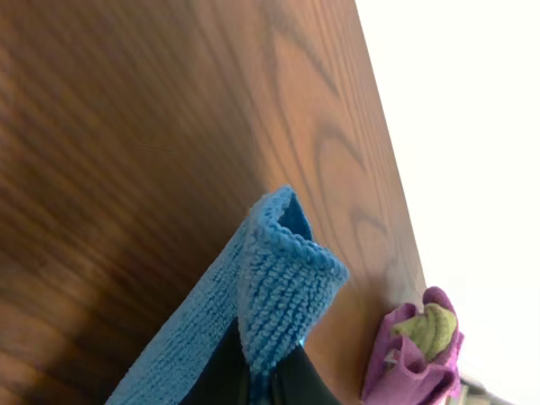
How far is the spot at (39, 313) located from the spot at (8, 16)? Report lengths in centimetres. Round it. Roughly 10 cm.
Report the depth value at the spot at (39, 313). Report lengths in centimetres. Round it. Roughly 12 cm.
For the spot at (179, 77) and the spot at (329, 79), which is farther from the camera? The spot at (329, 79).
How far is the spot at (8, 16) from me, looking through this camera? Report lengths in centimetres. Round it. Roughly 10 cm.
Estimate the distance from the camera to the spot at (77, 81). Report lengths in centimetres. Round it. Roughly 12 cm.
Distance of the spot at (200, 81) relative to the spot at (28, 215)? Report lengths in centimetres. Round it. Roughly 9 cm.
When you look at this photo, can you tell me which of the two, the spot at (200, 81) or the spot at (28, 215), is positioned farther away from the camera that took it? The spot at (200, 81).
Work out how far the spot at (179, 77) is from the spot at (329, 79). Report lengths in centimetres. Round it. Roughly 14 cm.
